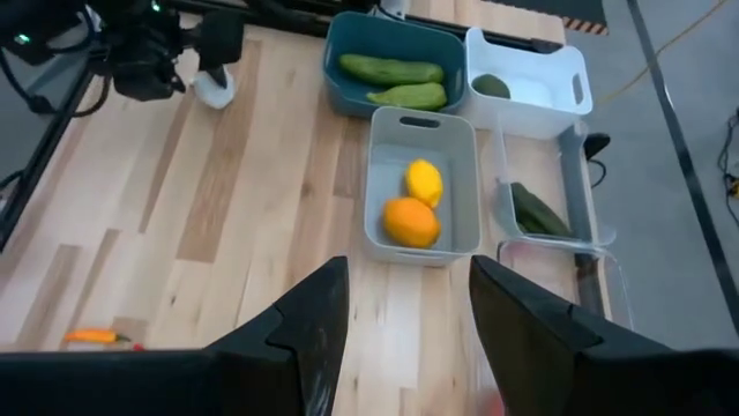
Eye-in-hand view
**Question:** Could you estimate how far pixel x=121, y=237 is from the camera, in cm?
**Answer:** 45.1

**Question:** I need to know if pixel x=616, y=270 is closer than 90 centimeters to the camera. (Y/N)
**Answer:** Y

**Question:** For this image, determine the depth of pixel x=221, y=119. (Unit: cm)
**Answer:** 54.0

